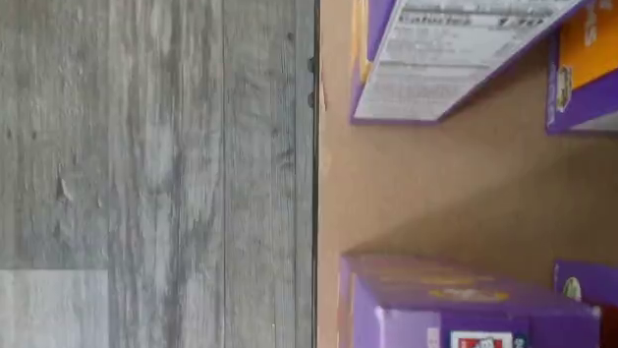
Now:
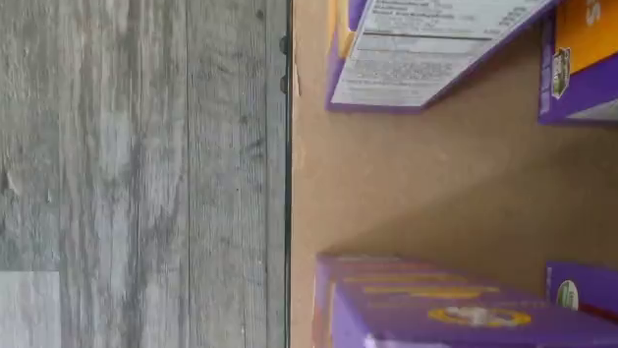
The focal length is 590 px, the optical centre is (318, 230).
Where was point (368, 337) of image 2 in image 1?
[378, 307]
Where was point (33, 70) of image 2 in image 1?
[86, 88]
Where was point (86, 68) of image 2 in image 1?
[133, 86]
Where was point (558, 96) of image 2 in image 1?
[562, 109]
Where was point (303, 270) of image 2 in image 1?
[328, 268]
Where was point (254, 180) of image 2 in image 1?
[284, 186]
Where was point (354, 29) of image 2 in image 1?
[371, 60]
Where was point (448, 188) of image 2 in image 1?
[461, 193]
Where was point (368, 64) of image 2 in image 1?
[386, 87]
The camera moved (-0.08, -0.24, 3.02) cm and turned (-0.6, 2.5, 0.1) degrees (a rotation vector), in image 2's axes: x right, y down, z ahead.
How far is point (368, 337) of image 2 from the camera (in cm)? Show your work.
Same point in image 1: (378, 307)
Lens distortion: small
Without the rotation = (378, 307) rotated by (0.6, -2.5, -0.1) degrees = (352, 300)
Shift in y = 300 - 337 = -37 px
Pixels from centre = 300 - 230 = 70 px
Depth = (focal length * move down - pixels from centre * move ahead) / shift = (590 * (-0.24) - 70 * 3.02) / (-37) = (-141.6 - 211.4) / (-37) = -353 / (-37) = 9.5 cm
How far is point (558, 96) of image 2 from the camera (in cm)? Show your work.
Same point in image 1: (562, 109)
Lens distortion: small
Without the rotation = (562, 109) rotated by (0.6, -2.5, -0.1) degrees = (533, 104)
Shift in x = 533 - 558 = -25 px
Pixels from centre = 533 - 318 = 215 px
Depth = (focal length * move right - pixels from centre * move ahead) / shift = (590 * (-0.08) - 215 * 3.02) / (-25) = (-47.2 - 649.3) / (-25) = -696.5 / (-25) = 27.9 cm
